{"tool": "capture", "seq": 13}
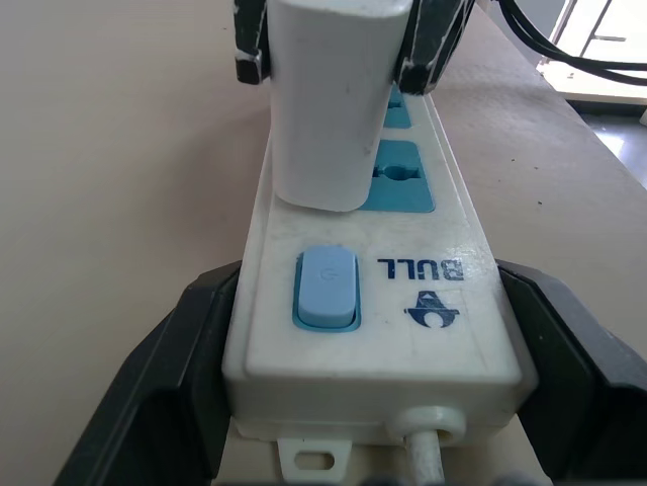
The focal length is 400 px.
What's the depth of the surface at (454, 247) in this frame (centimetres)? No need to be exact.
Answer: 9 cm
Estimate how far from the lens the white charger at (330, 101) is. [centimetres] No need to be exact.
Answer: 7 cm
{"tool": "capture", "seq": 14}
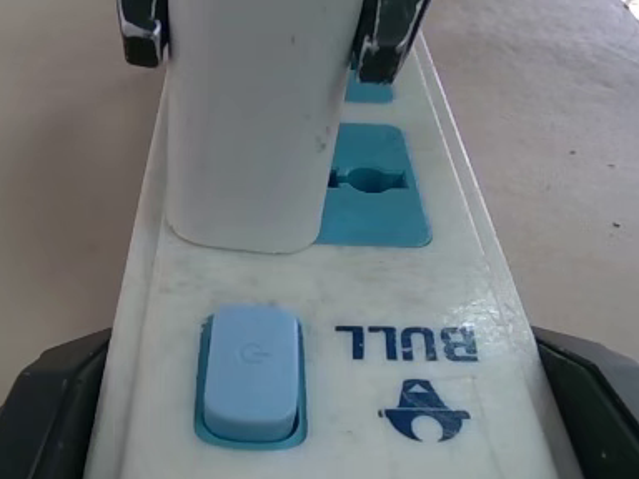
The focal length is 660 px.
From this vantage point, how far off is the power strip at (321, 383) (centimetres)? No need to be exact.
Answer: 8 cm
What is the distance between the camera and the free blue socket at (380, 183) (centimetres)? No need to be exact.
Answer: 12 cm
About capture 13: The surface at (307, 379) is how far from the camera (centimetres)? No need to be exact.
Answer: 7 cm
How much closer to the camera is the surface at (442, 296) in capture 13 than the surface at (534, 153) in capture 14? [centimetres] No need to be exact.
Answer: 10 cm
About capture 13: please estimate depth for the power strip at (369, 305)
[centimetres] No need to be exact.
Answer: 8 cm
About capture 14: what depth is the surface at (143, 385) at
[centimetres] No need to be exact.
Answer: 8 cm
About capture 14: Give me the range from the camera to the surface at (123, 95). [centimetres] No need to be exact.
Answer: 17 cm
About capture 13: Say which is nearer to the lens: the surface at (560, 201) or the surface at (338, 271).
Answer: the surface at (338, 271)
